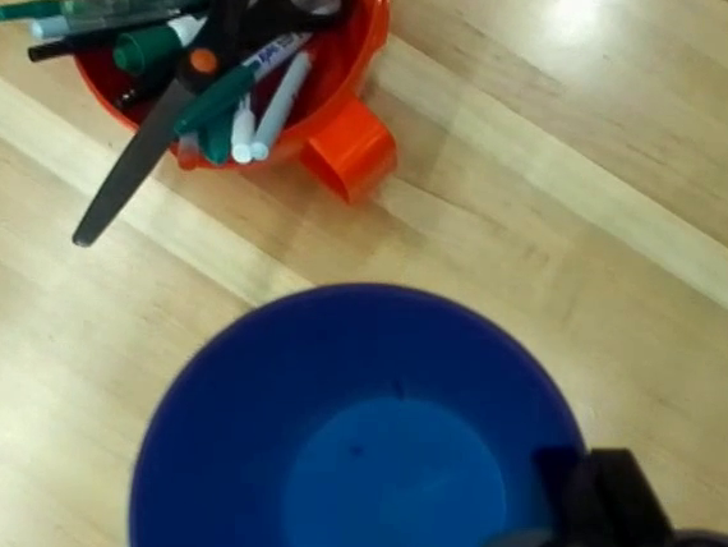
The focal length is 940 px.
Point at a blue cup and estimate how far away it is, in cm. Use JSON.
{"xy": [259, 462], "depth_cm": 19.0}
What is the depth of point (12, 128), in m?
0.489
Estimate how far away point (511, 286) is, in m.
0.477
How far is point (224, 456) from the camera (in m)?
0.182
